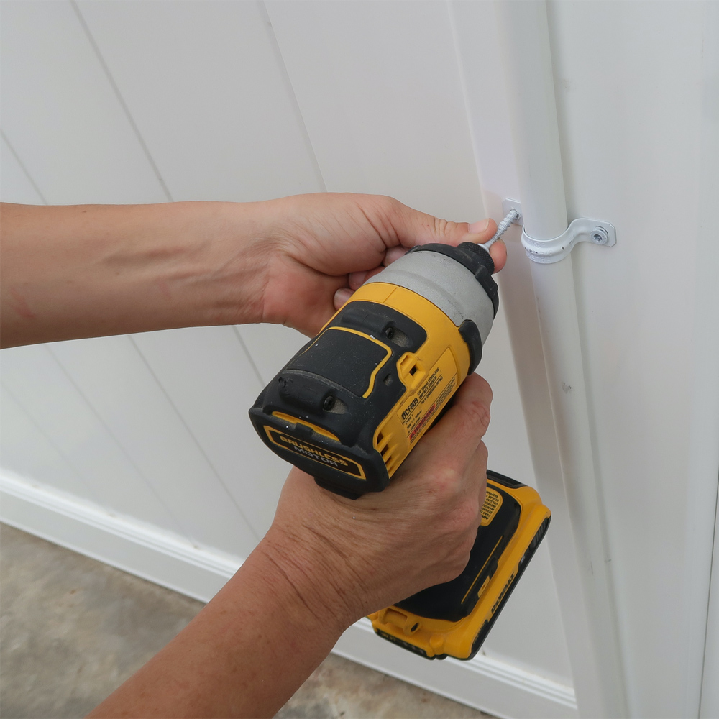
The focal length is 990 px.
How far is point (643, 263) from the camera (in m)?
0.474
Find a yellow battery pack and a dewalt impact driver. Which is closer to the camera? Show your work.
Yellow battery pack: at (478, 581), depth ≈ 56.0 cm
Dewalt impact driver: at (393, 412), depth ≈ 44.5 cm
Comparison: 44.5 < 56.0
Closer: dewalt impact driver
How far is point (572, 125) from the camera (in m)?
0.451
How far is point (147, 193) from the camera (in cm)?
61.5
